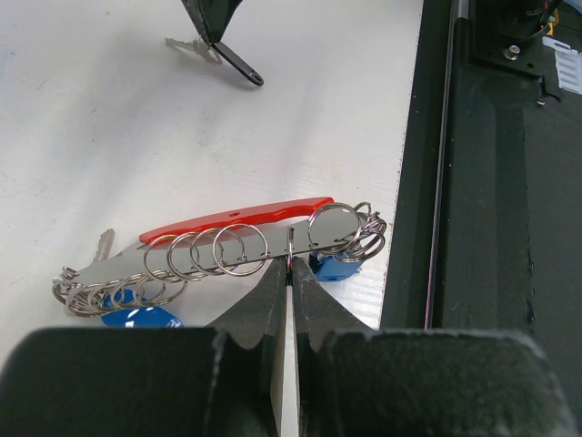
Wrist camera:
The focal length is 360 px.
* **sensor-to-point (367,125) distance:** 27.9 cm.
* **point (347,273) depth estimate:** 20.8 cm.
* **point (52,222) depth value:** 21.5 cm.
